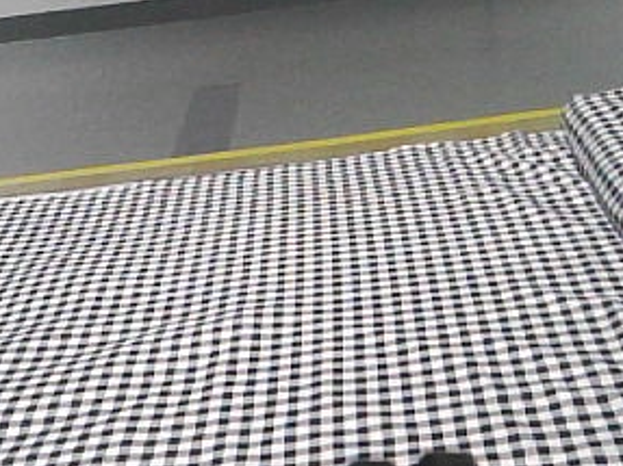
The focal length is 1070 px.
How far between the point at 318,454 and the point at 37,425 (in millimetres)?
278

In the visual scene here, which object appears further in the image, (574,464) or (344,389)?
(344,389)

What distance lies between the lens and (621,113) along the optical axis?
52.84 inches

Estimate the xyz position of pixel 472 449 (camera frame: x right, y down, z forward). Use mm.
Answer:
(130, 176, 860)

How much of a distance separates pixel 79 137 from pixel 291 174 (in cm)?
215.9

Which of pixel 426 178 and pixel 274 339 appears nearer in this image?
pixel 274 339

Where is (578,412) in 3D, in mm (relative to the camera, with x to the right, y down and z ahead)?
(222, 151, 881)

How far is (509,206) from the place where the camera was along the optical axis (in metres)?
1.283

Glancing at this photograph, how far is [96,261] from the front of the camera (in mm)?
1334

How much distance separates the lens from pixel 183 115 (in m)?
3.574

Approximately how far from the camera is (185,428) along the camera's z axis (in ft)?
3.150

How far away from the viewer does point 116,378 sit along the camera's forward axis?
1.060m

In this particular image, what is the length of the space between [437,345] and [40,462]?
37.0 centimetres

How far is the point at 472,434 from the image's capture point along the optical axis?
2.886 ft

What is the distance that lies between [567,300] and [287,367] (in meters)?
0.286

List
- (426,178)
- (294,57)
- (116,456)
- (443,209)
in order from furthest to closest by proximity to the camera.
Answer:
1. (294,57)
2. (426,178)
3. (443,209)
4. (116,456)

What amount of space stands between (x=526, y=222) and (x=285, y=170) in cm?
41.8

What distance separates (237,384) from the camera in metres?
1.014

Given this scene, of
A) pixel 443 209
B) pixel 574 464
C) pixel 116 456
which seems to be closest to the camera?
pixel 574 464

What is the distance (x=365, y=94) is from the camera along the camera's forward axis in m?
3.483

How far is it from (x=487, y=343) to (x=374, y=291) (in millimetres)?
172

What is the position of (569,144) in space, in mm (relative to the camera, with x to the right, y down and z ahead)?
(344, -119, 1419)
